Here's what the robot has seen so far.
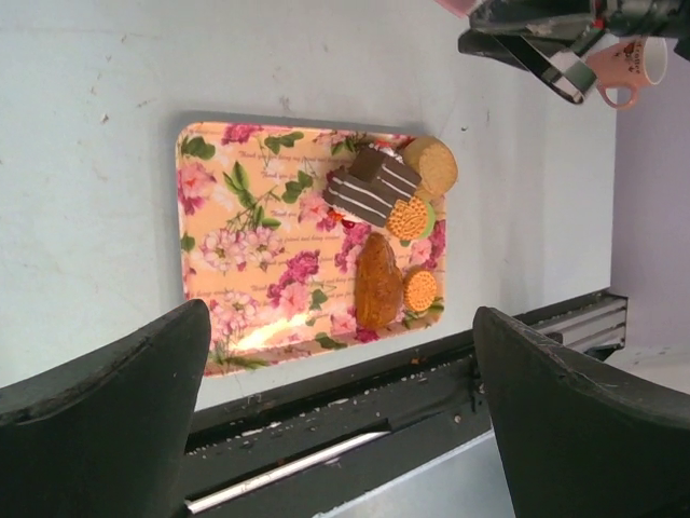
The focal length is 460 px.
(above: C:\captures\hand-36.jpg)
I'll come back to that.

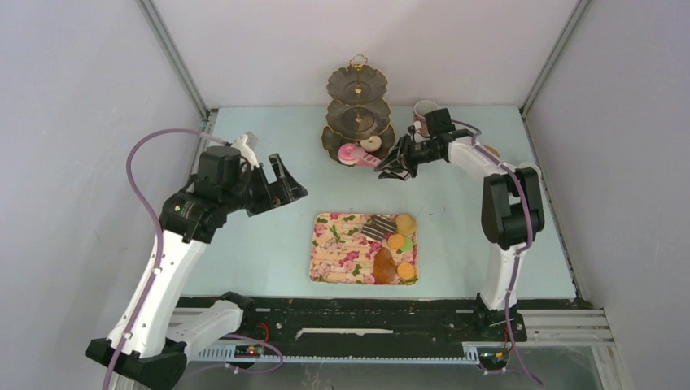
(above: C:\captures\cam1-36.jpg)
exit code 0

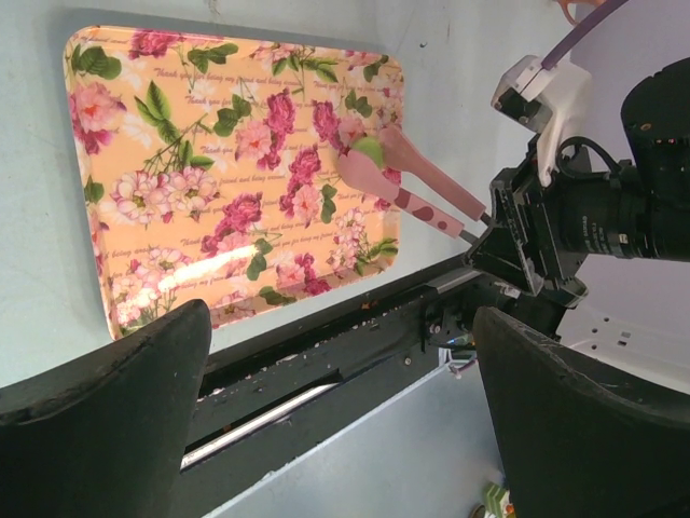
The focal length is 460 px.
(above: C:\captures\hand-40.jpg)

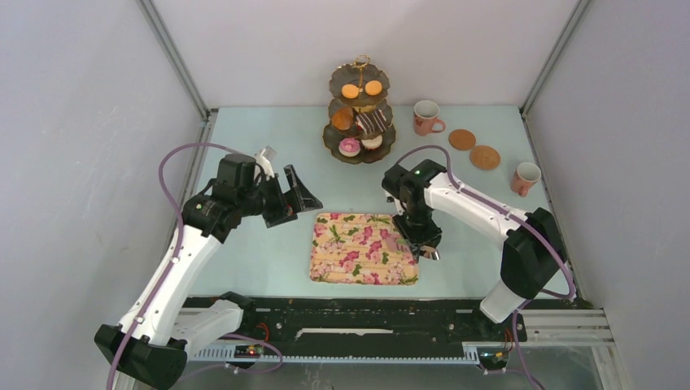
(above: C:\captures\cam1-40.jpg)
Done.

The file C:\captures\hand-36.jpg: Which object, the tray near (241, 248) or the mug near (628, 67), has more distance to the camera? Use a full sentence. Of the tray near (241, 248) and the mug near (628, 67), the one sitting further away is the mug.
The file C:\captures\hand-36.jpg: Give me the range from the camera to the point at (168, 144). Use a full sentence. Relative to the camera, the point at (168, 144) sits at a depth of 37.0 cm.
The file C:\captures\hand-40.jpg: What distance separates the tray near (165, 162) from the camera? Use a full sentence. Looking through the camera, the tray near (165, 162) is about 32.3 cm away.
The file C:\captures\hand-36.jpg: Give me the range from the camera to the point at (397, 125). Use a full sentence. The point at (397, 125) has a depth from the camera of 49.8 cm.
